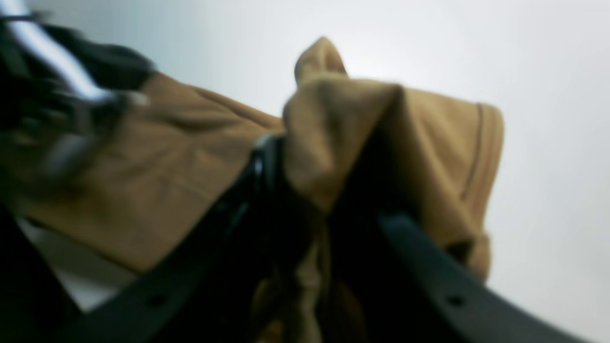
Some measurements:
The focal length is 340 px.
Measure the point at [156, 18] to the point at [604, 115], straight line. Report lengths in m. It's about 0.414 m.
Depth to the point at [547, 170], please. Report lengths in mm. That's 283 mm.
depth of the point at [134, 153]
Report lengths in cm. Around 21.3 cm.
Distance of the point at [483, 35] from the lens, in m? Roughly 0.327 m.
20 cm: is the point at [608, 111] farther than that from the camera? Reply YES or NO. YES
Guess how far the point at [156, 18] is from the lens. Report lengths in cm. I'd say 29.8 cm.
